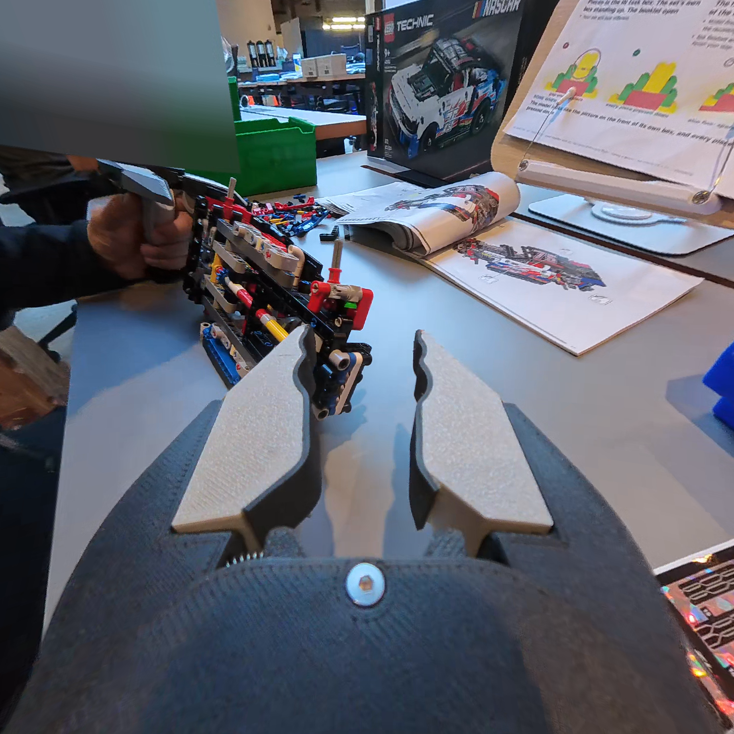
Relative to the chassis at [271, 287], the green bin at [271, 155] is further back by 0.402 metres.
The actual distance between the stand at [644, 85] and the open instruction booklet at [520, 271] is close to 0.233 metres.
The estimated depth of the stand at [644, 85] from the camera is 0.345 metres.
